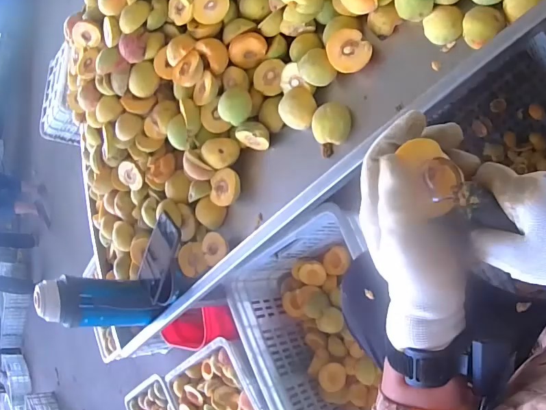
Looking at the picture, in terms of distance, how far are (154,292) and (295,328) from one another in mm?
371

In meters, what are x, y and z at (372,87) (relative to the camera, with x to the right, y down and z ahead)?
(0.137, -0.166, 0.571)

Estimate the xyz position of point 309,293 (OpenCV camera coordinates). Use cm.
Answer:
(7.5, 19.3, 91.5)

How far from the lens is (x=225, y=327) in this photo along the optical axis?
1.022 m

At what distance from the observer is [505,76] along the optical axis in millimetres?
782

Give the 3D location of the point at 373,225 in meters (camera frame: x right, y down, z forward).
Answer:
(0.072, 0.015, 0.298)

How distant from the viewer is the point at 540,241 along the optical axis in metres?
0.236

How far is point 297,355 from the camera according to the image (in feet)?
3.158

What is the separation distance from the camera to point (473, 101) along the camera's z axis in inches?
32.36

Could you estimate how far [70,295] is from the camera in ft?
2.342

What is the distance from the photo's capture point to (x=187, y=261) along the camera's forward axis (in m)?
0.782

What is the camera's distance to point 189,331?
1205 millimetres

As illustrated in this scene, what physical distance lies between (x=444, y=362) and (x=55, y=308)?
0.693m

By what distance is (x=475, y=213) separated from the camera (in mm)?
267
